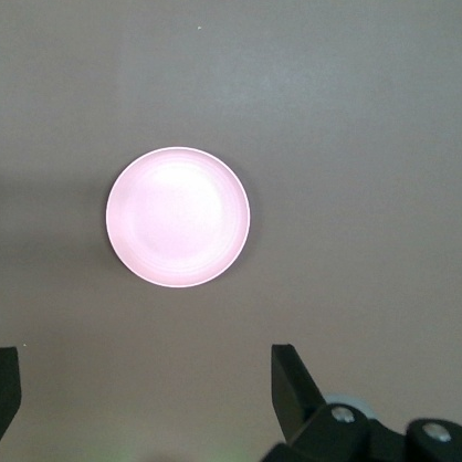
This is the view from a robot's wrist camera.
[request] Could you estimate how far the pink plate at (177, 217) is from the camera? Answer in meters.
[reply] 0.60 meters.
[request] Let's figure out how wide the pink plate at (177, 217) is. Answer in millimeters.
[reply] 198 millimeters.
